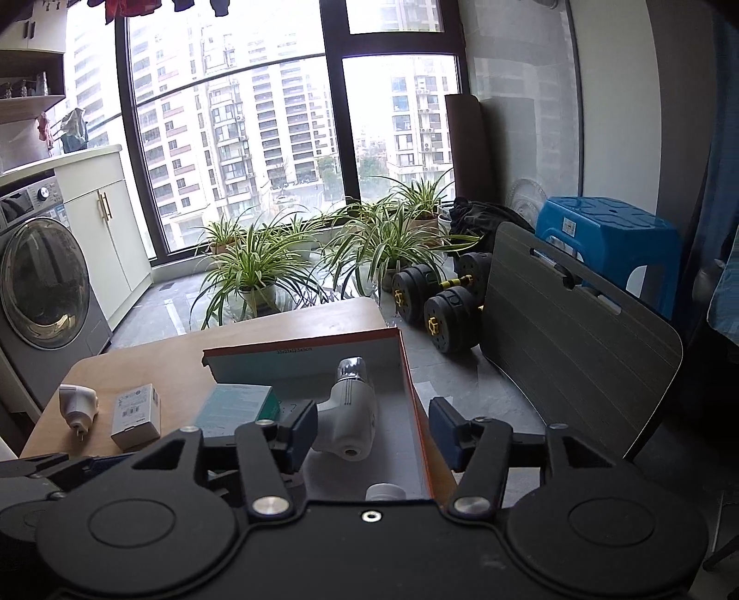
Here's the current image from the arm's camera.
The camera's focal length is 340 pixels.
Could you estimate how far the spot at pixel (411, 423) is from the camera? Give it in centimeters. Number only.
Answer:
28.7
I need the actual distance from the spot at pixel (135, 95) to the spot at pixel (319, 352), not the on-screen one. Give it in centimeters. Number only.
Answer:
205.9
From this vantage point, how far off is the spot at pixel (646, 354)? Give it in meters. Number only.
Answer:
0.403
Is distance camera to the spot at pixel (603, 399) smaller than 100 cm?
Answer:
Yep.
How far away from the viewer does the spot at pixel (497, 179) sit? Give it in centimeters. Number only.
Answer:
152.6
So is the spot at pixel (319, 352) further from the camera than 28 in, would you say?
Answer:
Nope.
